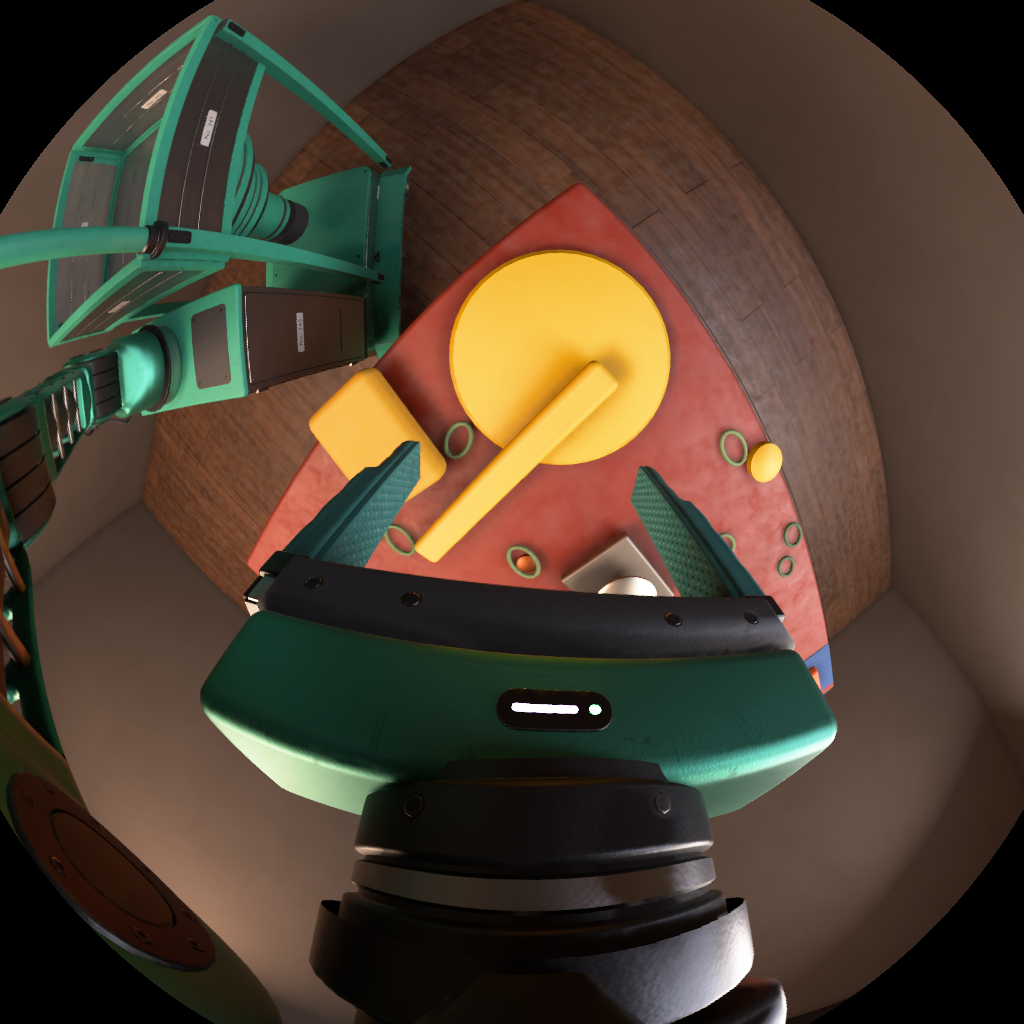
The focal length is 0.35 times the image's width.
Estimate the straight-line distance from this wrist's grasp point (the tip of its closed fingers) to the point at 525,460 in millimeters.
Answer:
282

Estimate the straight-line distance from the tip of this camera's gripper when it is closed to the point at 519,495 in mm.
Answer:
356

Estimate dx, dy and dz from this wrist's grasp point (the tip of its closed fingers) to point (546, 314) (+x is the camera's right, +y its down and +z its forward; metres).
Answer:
(0.035, -0.233, 0.209)

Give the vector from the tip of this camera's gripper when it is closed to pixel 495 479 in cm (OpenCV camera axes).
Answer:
(-3.3, -2.2, 29.7)

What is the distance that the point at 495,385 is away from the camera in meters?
0.464

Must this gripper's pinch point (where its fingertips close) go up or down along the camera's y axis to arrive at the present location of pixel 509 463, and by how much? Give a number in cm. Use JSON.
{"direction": "up", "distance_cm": 4.3}

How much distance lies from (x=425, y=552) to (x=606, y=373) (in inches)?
15.70

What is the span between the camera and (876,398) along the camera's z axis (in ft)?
3.212

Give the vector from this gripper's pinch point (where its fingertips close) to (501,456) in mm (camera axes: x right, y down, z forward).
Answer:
(-25, -52, 281)

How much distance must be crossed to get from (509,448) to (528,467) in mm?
38

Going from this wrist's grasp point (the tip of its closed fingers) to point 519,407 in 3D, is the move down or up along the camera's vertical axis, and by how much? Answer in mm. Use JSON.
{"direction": "up", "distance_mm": 120}

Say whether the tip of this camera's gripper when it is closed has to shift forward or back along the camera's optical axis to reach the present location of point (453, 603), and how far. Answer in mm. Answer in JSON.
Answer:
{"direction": "back", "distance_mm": 134}

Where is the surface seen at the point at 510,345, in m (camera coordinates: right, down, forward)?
(-0.002, -0.220, 0.438)

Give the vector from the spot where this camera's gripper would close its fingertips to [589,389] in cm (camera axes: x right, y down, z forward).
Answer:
(8.7, -13.0, 21.7)

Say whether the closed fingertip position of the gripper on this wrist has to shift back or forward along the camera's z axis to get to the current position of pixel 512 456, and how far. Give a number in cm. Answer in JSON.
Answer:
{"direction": "forward", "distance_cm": 27.6}

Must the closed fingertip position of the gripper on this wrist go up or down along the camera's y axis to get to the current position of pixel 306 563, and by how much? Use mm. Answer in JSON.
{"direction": "down", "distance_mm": 37}

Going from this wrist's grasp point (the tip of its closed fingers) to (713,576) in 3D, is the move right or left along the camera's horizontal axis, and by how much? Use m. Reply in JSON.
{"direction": "right", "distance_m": 0.061}

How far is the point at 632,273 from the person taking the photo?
15.61 inches

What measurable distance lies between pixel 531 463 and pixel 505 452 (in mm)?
39

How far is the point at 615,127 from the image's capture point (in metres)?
0.692
